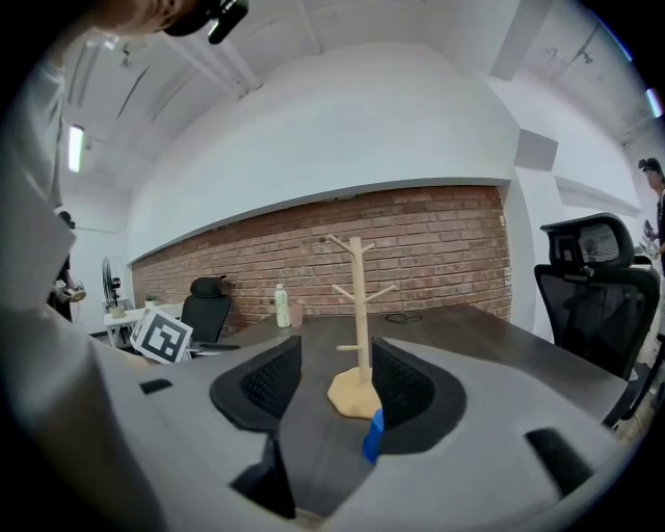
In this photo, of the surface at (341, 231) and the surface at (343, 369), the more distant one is the surface at (341, 231).
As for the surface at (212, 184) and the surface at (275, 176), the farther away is the surface at (212, 184).
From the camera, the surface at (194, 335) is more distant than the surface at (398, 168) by 4 inches.
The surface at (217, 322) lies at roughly 32 inches from the camera.
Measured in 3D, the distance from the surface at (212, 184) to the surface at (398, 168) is 53 inches.
